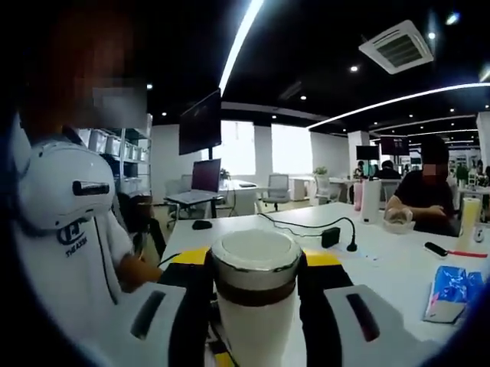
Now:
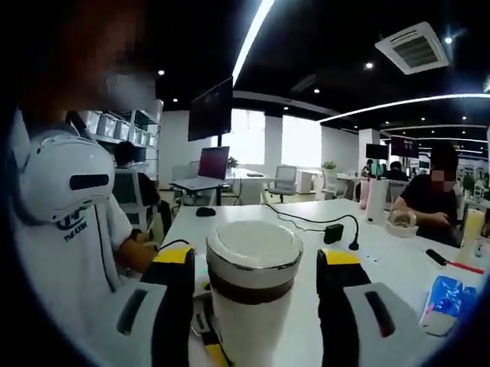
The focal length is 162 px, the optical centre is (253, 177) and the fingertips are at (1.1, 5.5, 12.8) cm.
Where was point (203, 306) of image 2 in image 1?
[209, 316]
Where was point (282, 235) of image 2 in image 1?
[281, 240]
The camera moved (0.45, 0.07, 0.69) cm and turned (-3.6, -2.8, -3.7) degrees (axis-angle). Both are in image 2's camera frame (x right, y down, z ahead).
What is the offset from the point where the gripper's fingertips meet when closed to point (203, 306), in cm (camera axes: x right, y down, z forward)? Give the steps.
In image 1: (209, 316)
Lens distortion: too large to triangulate
Estimated depth ≈ 17.9 cm
Right of the camera ≈ -7.7 cm
Down from the camera ≈ 19.7 cm
From the fingertips = (right, down, depth) − fingertips = (-7.7, 19.7, 17.9) − (1.1, 5.5, 12.8) = (-8.8, 14.2, 5.1) cm
Is that point where the fingertips would close? no
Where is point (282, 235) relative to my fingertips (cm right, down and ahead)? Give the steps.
In image 1: (281, 240)
Lens distortion: small
Without the rotation = (281, 240) rotated by (3.6, 2.8, 3.7) degrees = (285, 231)
Parallax in y = 231 − 235 = -4 px, too small to triangulate
Estimated depth ≈ 10.3 cm
Right of the camera ≈ 2.0 cm
Down from the camera ≈ 3.9 cm
From the fingertips = (right, down, depth) − fingertips = (2.0, 3.9, 10.3) − (1.1, 5.5, 12.8) = (0.9, -1.6, -2.5) cm
Is that point where the fingertips would close? maybe
